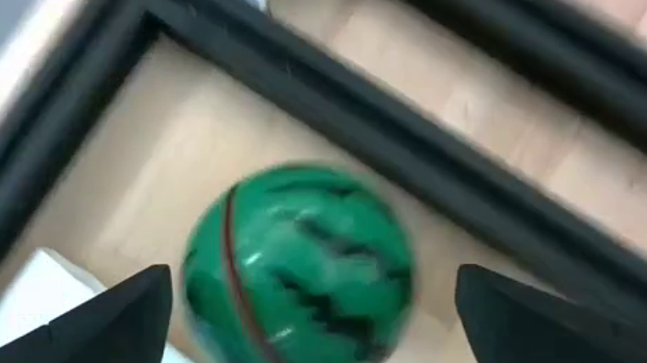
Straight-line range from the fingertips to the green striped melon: one centimetre.
